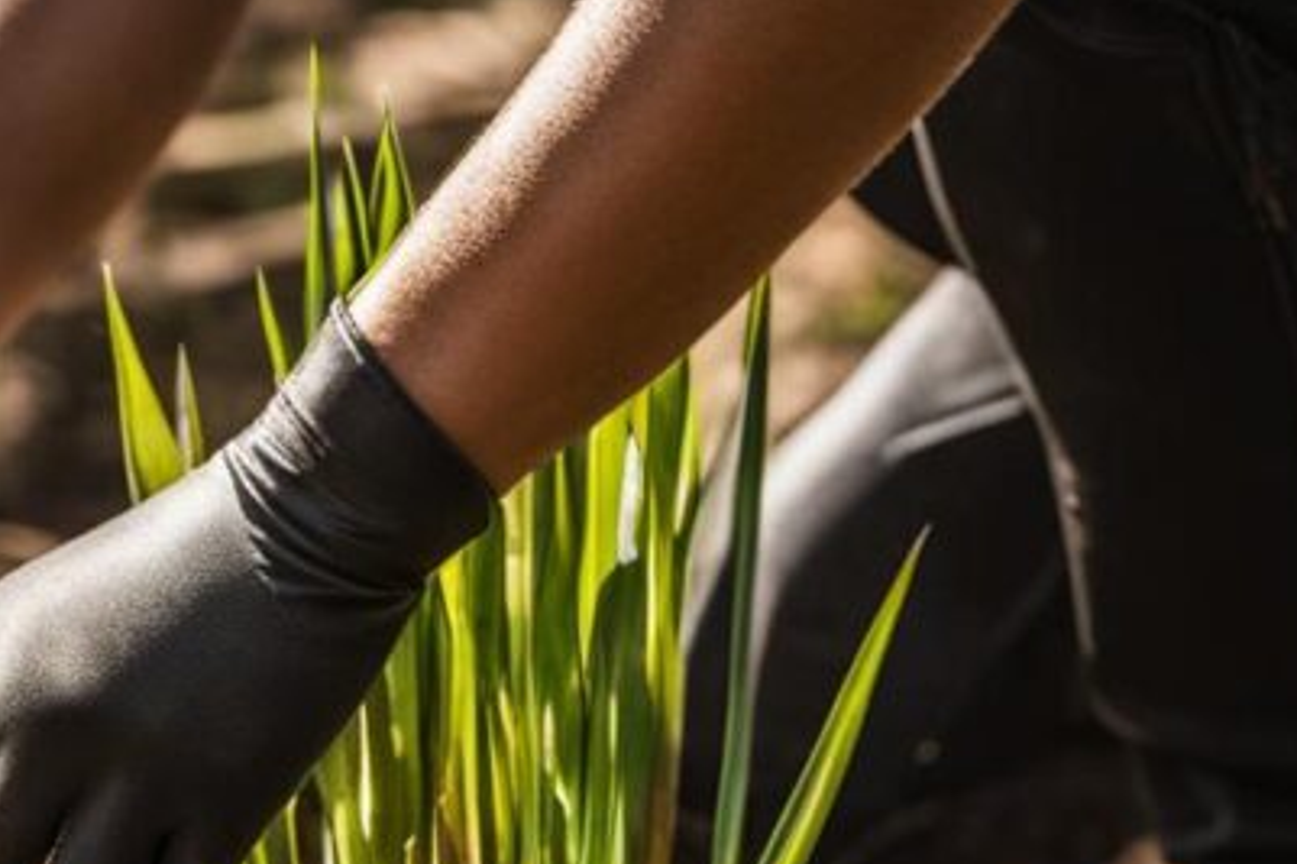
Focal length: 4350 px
I need the width of the glove cuff at pixel column 354, row 477. No need to be exact.
Answer:
Roughly 64 mm.
In terms of depth, which comes first from the camera: the black leather boot at pixel column 1237, row 661 or the glove cuff at pixel column 354, row 477?
Answer:
The glove cuff.
